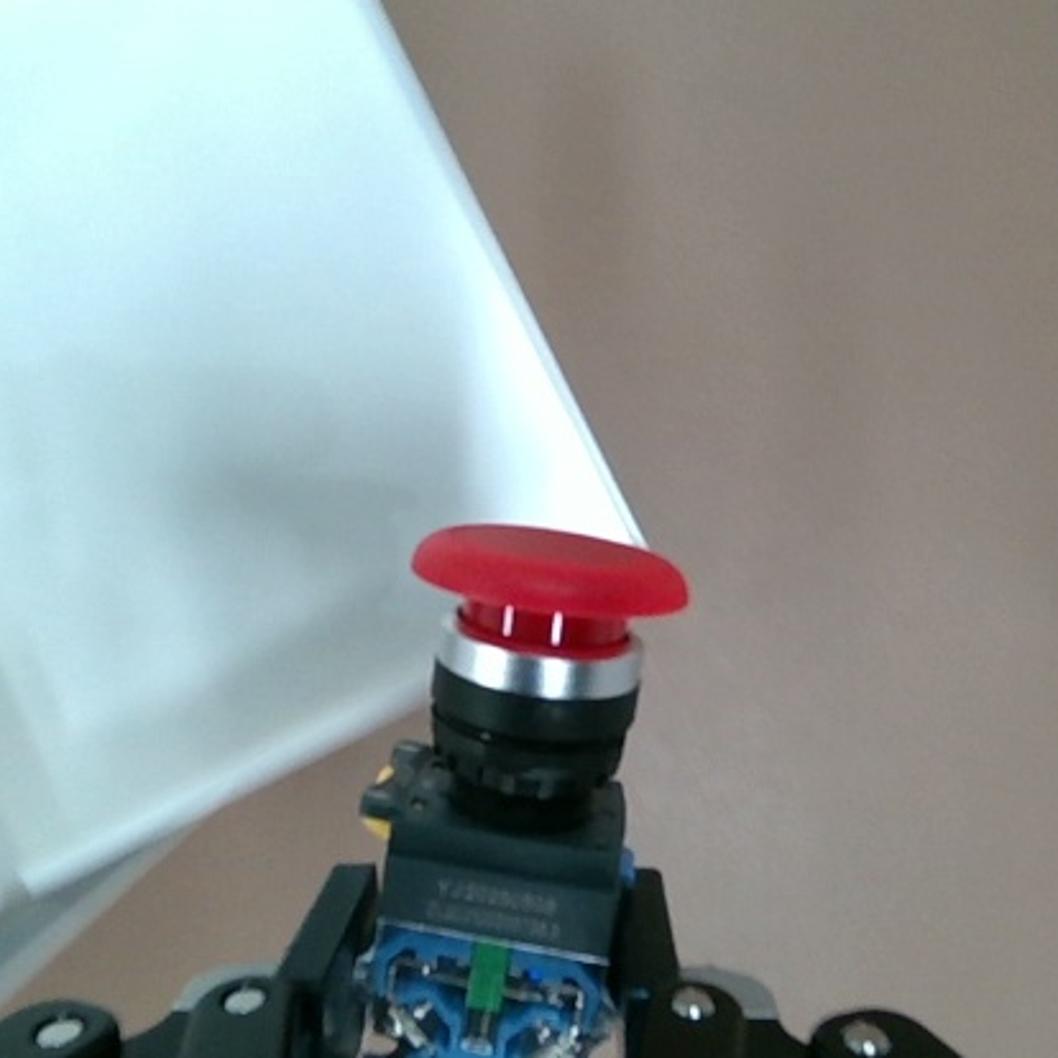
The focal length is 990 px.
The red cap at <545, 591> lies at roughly 0.130 meters from the camera.
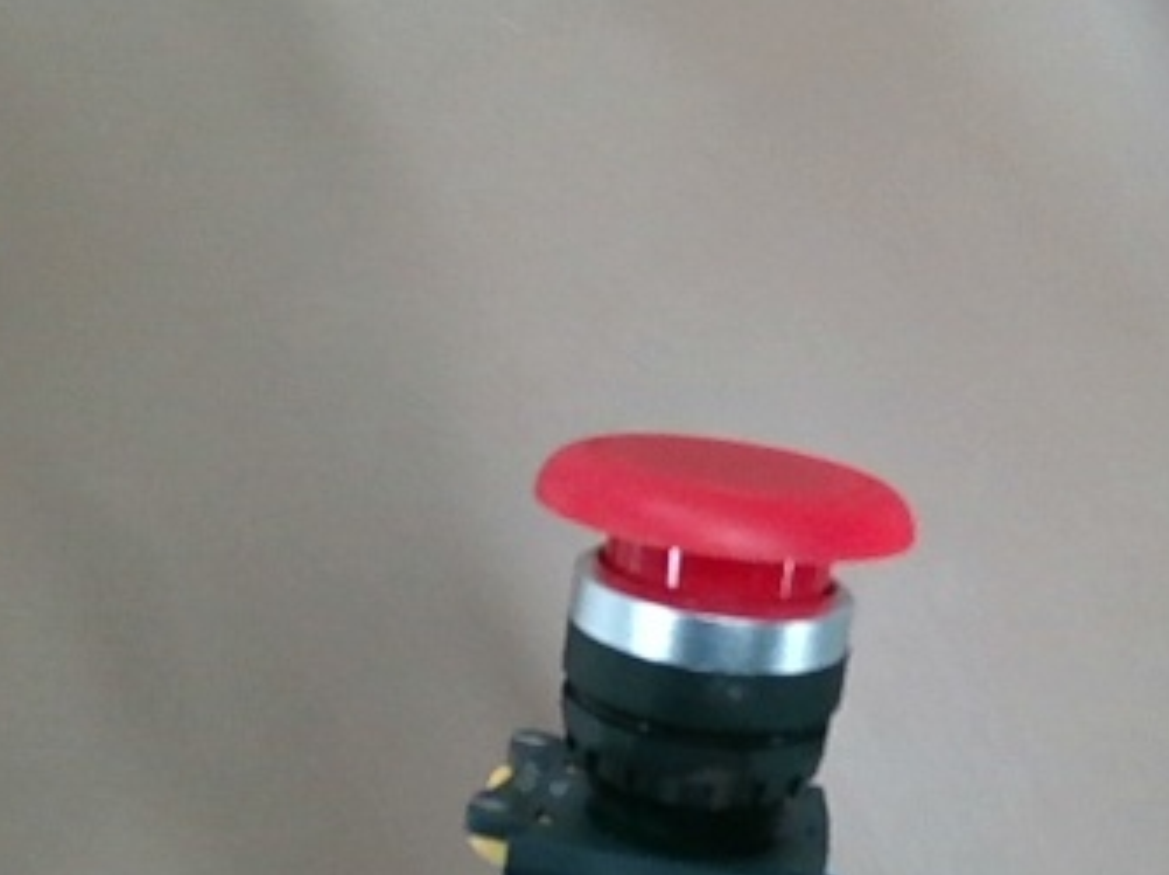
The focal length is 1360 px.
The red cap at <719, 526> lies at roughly 0.130 meters from the camera.
